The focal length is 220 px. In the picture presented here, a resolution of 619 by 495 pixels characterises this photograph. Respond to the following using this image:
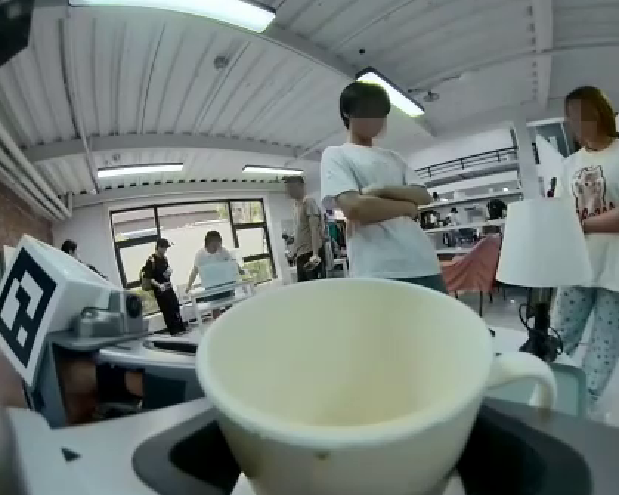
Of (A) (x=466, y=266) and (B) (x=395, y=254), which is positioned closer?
(B) (x=395, y=254)

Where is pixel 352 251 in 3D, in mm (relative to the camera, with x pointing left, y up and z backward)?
(-159, -15, -825)

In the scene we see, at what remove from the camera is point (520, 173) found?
2378 mm

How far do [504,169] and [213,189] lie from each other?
5403 millimetres

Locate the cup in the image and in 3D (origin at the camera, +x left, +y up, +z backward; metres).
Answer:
(343, 407), at (-0.017, -0.089, -0.104)

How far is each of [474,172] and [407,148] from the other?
1.35 metres

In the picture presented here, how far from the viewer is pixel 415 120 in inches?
115.00

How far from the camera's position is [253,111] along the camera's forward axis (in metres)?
2.73

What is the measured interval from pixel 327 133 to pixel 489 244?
2.98 metres

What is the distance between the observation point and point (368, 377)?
10.4 cm

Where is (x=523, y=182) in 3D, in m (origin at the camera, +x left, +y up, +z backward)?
(-3.014, 1.094, -2.360)

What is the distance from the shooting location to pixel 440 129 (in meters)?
3.38

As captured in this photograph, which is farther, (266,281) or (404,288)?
(266,281)

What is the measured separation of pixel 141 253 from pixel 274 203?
3.02m

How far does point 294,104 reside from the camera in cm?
270.9

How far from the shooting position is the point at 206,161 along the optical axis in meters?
3.79

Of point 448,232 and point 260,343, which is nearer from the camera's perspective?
point 260,343

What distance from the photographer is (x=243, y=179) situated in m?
5.06
